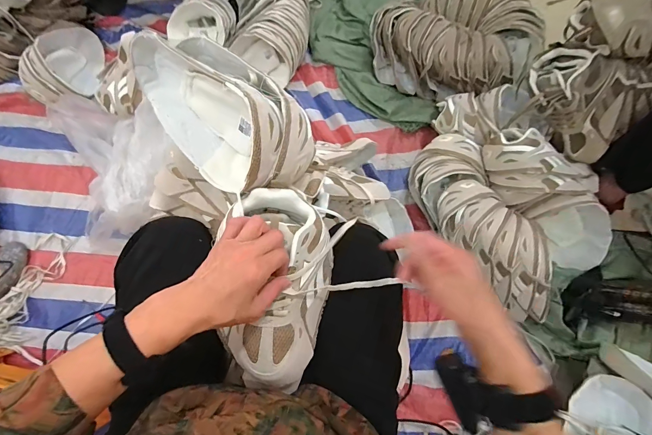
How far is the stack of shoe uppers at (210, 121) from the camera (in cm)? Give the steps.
Endpoints: (141, 30), (294, 183)
Physical span ≈ 28.5 cm
Span in the image = √((294 − 141)² + (183 − 30)²) = 216 px
Focal length ≈ 310 px
Depth = focal length × physical span ÷ span in the image = 310 × 28.5 ÷ 216 = 40.9 cm
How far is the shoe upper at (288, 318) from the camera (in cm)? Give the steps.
Endpoints: (277, 187), (265, 387)
Physical span ≈ 25.9 cm
Span in the image = √((277 − 265)² + (387 − 187)²) = 200 px
Depth = focal length × physical span ÷ span in the image = 310 × 25.9 ÷ 200 = 40.1 cm
